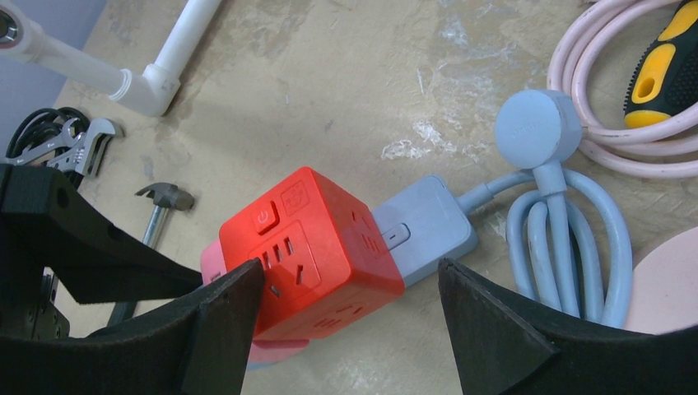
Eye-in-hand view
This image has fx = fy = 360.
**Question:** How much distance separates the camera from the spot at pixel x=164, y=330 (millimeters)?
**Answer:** Measured from the camera, the spot at pixel x=164, y=330 is 71 mm away.

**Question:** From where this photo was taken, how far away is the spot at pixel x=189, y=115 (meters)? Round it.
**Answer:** The range from the camera to the spot at pixel x=189, y=115 is 0.35 m.

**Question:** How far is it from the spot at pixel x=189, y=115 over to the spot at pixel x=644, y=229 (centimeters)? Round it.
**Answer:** The segment joining the spot at pixel x=189, y=115 and the spot at pixel x=644, y=229 has a length of 37 cm.

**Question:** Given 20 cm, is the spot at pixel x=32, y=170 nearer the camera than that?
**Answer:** Yep

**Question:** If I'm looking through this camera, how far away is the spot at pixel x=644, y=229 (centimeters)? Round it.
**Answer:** Looking through the camera, the spot at pixel x=644, y=229 is about 17 cm away.

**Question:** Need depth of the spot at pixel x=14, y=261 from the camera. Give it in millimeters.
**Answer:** The spot at pixel x=14, y=261 appears at a camera distance of 125 mm.

